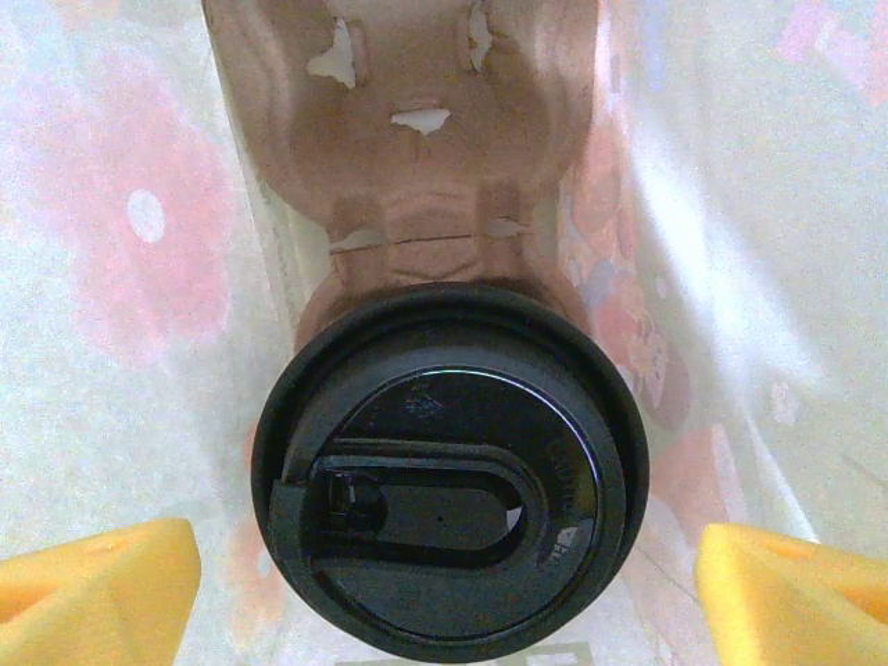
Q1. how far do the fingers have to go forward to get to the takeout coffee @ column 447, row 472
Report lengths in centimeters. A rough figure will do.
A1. About 2 centimeters, forward only.

